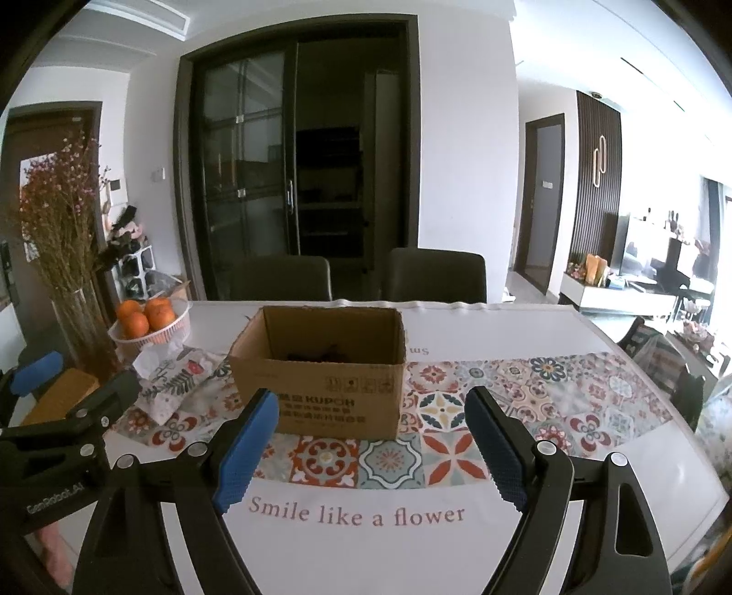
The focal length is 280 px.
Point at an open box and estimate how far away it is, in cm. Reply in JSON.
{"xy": [320, 380], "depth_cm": 33.9}
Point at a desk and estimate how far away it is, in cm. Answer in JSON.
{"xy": [503, 330], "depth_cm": 68.9}
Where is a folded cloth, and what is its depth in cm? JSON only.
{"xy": [179, 385], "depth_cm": 42.3}
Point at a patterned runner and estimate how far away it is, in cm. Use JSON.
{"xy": [526, 394], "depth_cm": 46.9}
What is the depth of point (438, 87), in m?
1.149
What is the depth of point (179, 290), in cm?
161.2
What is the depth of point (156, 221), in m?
1.502
